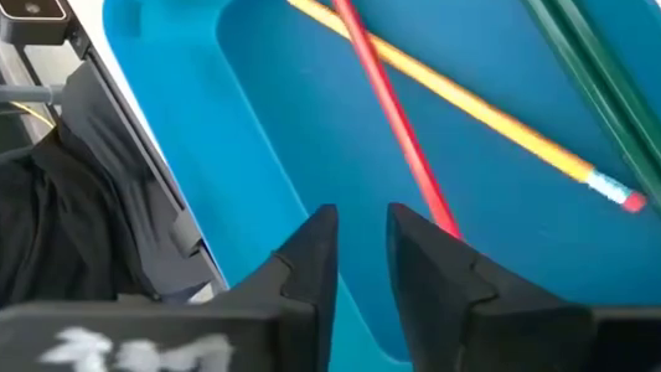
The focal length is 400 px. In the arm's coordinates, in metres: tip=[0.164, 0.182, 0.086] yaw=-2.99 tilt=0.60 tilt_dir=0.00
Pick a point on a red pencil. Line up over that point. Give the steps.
Red pencil: pixel (346, 10)
Spot straight below the gripper: (460, 145)
Offset right in the image ≈ -0.056 m
Offset up in the image ≈ 0.060 m
Image right, in the arm's axes = (cos(yaw), sin(yaw)) = (cos(-2.99), sin(-2.99)) = (-0.989, -0.151)
Image up, in the arm's axes = (-sin(yaw), cos(yaw)) = (0.151, -0.989)
Move = offset right · image right + offset up · image up = -0.056 · (-0.989, -0.151) + 0.060 · (0.151, -0.989) = (0.064, -0.051) m
Goal = tip + move = (0.164, 0.182) + (0.064, -0.051) = (0.228, 0.131) m
Distance to move = √(0.064² + (-0.051)²) = 0.082 m
Lined up before moving (within 0.02 m)? 0.082 ≥ 0.02, so no
